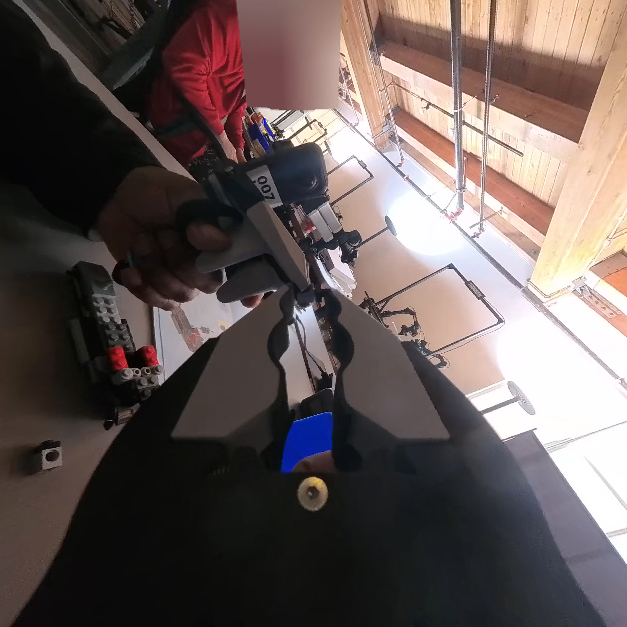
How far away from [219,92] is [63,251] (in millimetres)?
1192

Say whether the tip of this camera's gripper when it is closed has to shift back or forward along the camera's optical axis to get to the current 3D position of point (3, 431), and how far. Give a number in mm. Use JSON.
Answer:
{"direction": "back", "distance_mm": 20}

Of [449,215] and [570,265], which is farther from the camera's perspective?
[449,215]

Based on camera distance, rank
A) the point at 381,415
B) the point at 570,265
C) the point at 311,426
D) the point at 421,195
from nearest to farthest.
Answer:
the point at 381,415 → the point at 311,426 → the point at 570,265 → the point at 421,195

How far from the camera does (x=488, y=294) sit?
377.4 centimetres

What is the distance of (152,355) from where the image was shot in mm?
198

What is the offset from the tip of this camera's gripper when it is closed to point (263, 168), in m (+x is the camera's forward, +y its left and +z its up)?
(0.084, 0.043, 0.116)

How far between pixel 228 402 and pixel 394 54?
6.104m

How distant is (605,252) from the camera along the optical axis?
106.64 inches

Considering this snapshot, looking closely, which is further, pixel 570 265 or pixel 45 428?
pixel 570 265

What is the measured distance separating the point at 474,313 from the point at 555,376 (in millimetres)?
1128

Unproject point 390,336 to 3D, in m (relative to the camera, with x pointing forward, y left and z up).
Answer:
(0.099, -0.029, -0.009)

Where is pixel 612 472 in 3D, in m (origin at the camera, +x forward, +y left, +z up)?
(2.626, -2.981, -1.582)

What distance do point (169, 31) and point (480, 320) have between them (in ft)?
13.297

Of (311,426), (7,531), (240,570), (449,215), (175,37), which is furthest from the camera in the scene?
(449,215)

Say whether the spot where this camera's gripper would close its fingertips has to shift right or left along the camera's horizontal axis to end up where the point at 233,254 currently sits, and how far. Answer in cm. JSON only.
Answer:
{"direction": "left", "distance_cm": 4.8}

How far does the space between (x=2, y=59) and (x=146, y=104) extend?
1133mm

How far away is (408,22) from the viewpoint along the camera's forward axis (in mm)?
3886

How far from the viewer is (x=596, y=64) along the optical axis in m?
2.141

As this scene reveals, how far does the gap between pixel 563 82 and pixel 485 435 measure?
393.8 cm

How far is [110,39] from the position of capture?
257.9cm

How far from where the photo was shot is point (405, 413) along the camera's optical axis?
0.231ft

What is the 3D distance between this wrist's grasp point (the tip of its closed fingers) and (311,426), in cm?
16.2

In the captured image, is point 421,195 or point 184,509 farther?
point 421,195

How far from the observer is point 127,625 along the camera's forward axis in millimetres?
36

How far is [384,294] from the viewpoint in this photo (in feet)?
14.816

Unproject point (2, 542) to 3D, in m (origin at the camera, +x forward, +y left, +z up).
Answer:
(0.116, 0.138, -0.102)
